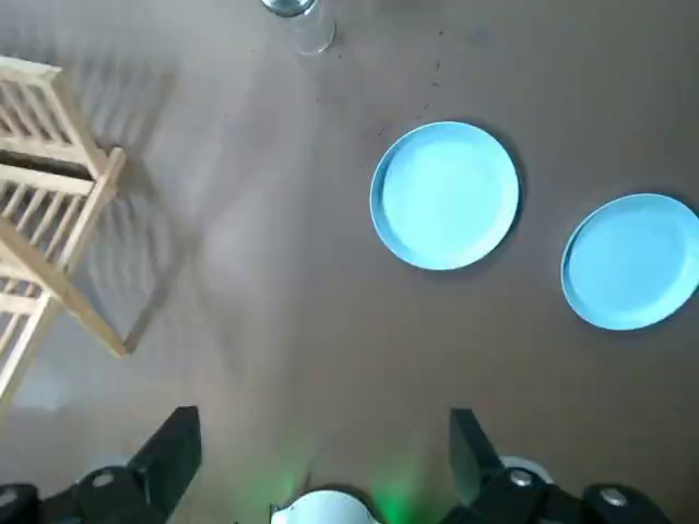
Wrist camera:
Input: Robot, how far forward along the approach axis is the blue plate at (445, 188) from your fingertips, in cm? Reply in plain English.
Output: Along the gripper's pointing direction, the blue plate at (445, 188) lies ahead of the fingertips by 40.1 cm.
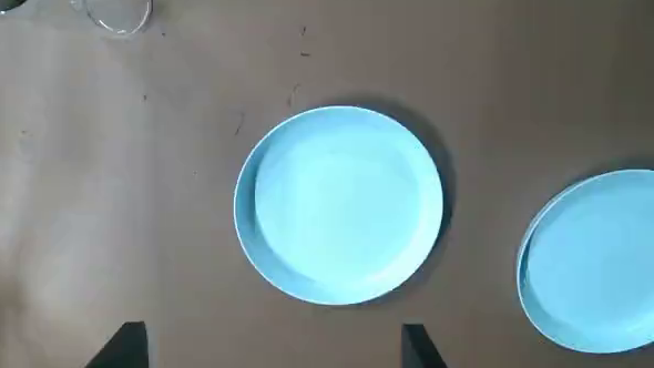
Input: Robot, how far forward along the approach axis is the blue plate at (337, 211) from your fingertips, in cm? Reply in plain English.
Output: Along the gripper's pointing direction, the blue plate at (337, 211) lies ahead of the fingertips by 24.5 cm.
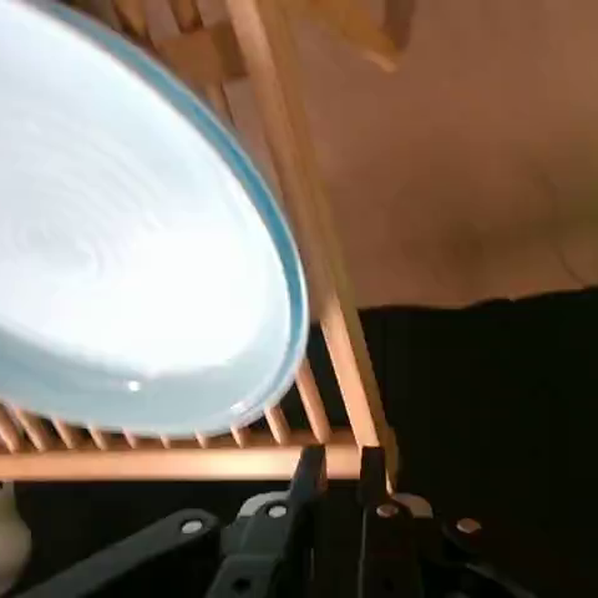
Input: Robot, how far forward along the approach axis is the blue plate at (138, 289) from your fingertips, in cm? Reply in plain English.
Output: Along the gripper's pointing direction, the blue plate at (138, 289) lies ahead of the fingertips by 5.1 cm.
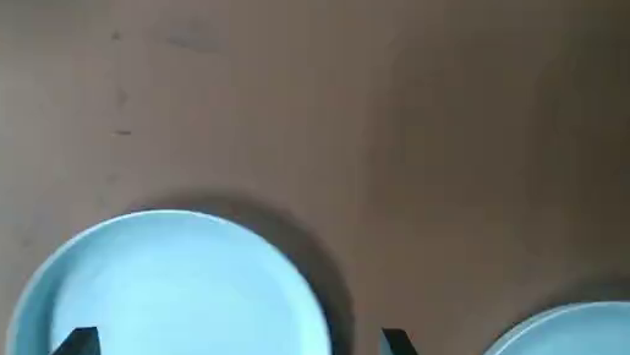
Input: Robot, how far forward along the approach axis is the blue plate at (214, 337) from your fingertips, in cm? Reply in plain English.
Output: Along the gripper's pointing direction, the blue plate at (214, 337) lies ahead of the fingertips by 12.7 cm.
